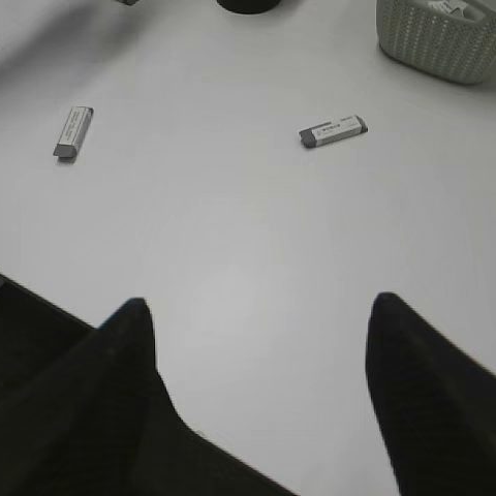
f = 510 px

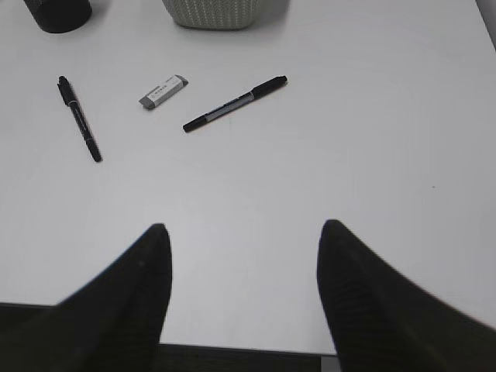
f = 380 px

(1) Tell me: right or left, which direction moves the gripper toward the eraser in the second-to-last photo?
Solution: Right.
